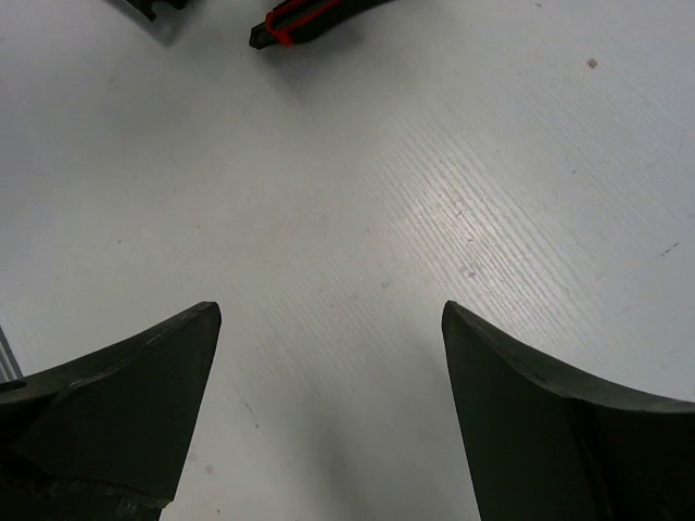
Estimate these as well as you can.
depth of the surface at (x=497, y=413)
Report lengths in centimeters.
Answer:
About 9.7 cm.
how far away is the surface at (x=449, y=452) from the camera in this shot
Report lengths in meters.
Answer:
About 0.263 m.
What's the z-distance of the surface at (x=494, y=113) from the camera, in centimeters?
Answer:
About 28.2 cm.
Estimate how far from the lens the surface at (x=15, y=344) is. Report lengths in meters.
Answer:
About 0.354 m.
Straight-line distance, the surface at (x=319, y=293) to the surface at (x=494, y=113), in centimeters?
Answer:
About 16.9 cm.
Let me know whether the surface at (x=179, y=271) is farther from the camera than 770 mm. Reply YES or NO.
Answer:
NO.
